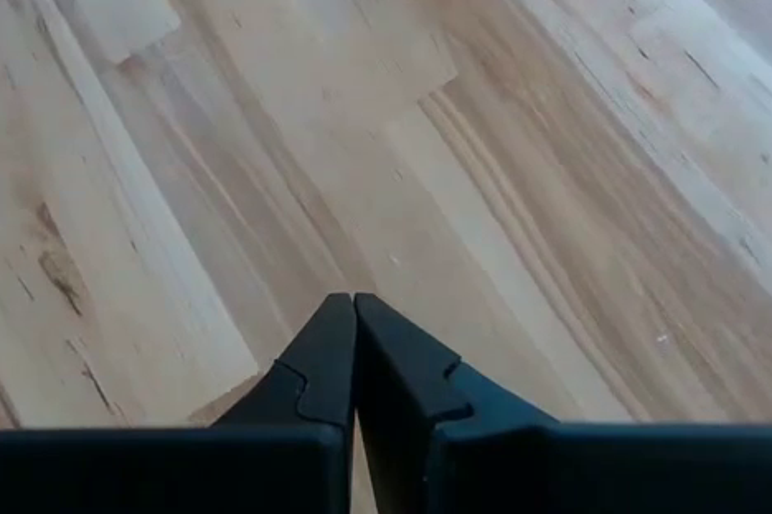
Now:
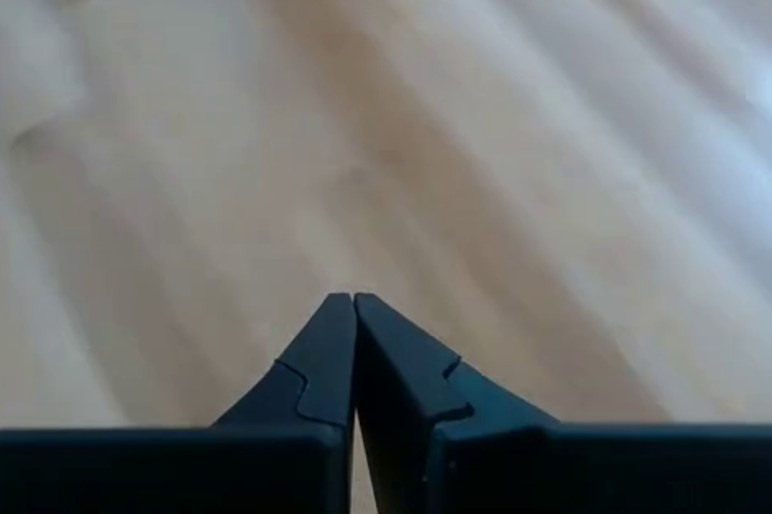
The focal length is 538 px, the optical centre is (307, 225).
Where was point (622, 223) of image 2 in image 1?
[743, 127]
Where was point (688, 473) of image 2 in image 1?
on the gripper
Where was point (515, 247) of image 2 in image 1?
[621, 156]
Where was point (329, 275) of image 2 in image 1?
[426, 189]
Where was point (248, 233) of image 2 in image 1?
[344, 149]
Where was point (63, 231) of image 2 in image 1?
[168, 153]
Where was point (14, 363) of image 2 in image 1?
[133, 275]
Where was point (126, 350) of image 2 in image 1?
[233, 262]
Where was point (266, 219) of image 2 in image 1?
[362, 135]
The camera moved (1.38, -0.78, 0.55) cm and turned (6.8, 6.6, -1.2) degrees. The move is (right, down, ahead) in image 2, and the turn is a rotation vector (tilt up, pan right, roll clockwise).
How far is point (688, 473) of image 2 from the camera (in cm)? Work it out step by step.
In image 1: it moves with the camera, so can't triangulate
Depth ~ 3.5 cm
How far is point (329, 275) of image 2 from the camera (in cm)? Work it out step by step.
In image 1: (426, 189)
Lens distortion: small
Without the rotation = (426, 189) rotated by (-6.8, -6.6, 1.2) degrees = (362, 255)
Shift in x = 362 - 329 = 33 px
Pixels from centre = 362 - 307 = 55 px
Depth = (focal length * move right - pixels from centre * move ahead) / shift = (538 * 1.38 - 55 * 0.55) / 33 = (742.44 - 30.25) / 33 = 712.19 / 33 = 21.6 cm
